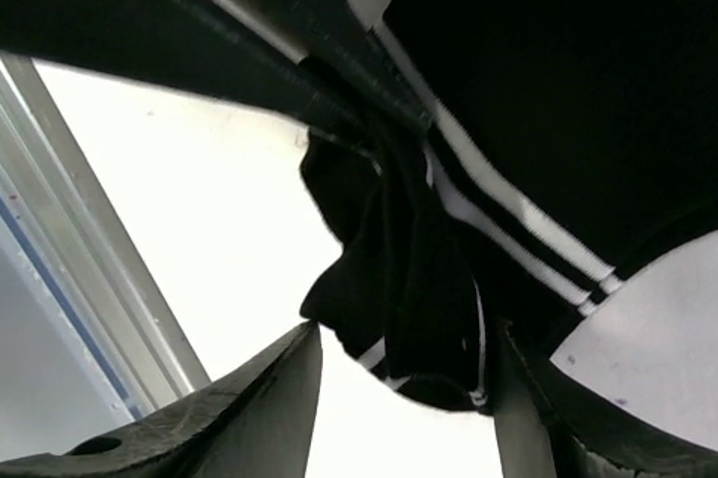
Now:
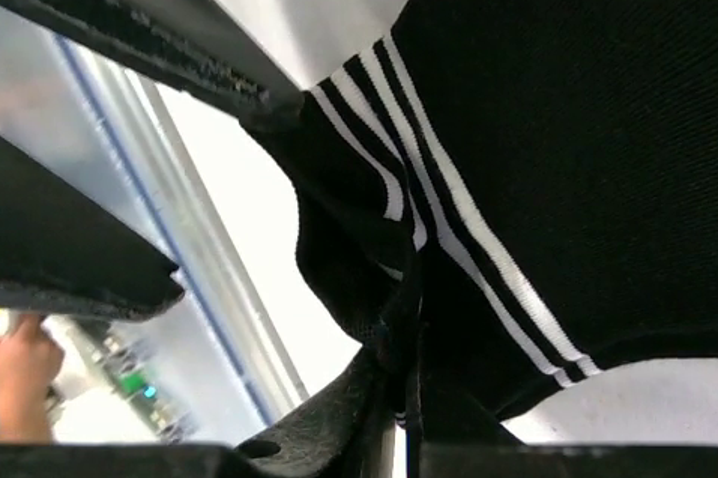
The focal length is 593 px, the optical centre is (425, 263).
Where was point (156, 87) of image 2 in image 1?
[33, 66]
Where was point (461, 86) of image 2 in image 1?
[454, 18]
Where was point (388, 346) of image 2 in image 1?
moved
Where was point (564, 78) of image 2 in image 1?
[560, 1]
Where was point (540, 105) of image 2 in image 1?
[534, 29]
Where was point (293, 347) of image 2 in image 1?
[202, 348]
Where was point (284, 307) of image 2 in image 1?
[195, 301]
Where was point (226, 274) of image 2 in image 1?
[113, 279]
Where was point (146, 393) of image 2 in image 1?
out of view
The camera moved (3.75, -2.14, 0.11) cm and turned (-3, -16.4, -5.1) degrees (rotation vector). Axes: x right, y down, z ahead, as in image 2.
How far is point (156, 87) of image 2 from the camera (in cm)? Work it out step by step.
Match in image 1: (33, 66)
Lens distortion: small
Without the rotation = (33, 66) rotated by (3, 16.4, 5.1) degrees = (255, 34)
Shift in x = 255 - 156 = 99 px
Pixels from centre = 255 - 425 = -170 px
Depth = (focal length * move right - pixels from centre * move ahead) / shift = (593 * 3.75 - (-170) * 0.11) / 99 = (2223.75 - (-18.7)) / 99 = 2242.45 / 99 = 22.7 cm
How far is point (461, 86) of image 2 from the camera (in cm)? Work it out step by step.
Match in image 1: (454, 18)
Lens distortion: small
Without the rotation = (454, 18) rotated by (3, 16.4, 5.1) degrees = (660, -25)
Shift in x = 660 - 461 = 199 px
Pixels from centre = 660 - 425 = 235 px
Depth = (focal length * move right - pixels from centre * move ahead) / shift = (593 * 3.75 - 235 * 0.11) / 199 = (2223.75 - 25.85) / 199 = 2197.9 / 199 = 11.0 cm
